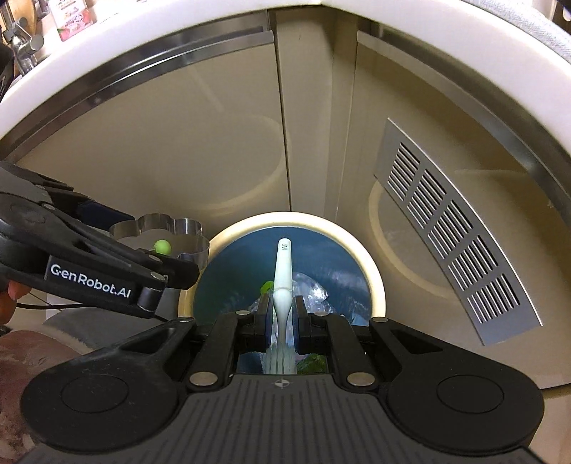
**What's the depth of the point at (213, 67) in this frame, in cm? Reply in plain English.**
The estimated depth of the point at (213, 67) from the camera is 20.3 cm.

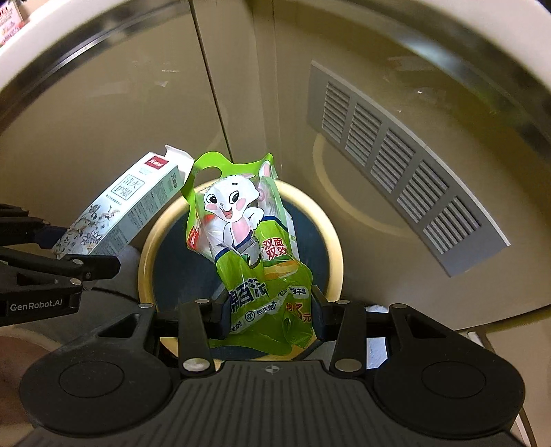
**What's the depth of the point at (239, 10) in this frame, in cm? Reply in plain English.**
The estimated depth of the point at (239, 10) from the camera is 20.4 cm.

